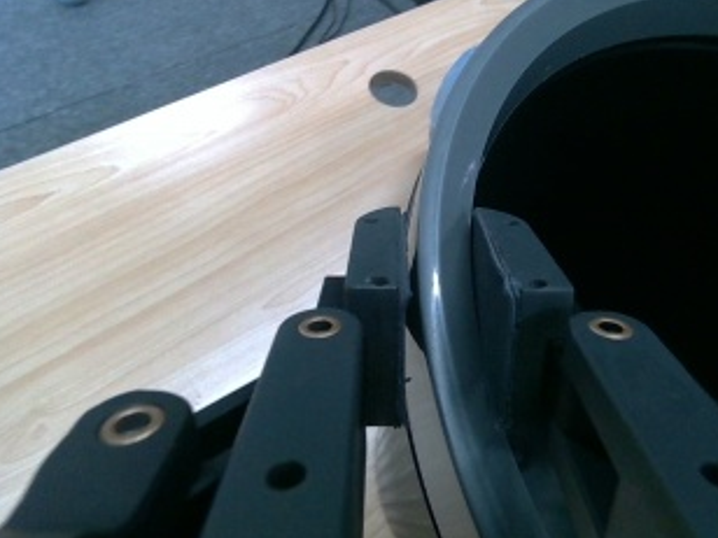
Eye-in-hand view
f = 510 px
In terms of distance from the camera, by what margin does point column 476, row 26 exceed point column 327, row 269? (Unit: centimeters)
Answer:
15.5 cm
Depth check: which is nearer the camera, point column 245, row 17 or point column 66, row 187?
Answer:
Point column 66, row 187
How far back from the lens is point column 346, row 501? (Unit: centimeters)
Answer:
4.9 cm
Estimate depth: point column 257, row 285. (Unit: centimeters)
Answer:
39.3 cm
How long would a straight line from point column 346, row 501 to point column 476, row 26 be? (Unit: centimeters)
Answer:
60.5 cm
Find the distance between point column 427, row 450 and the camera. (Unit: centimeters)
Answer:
8.9 cm
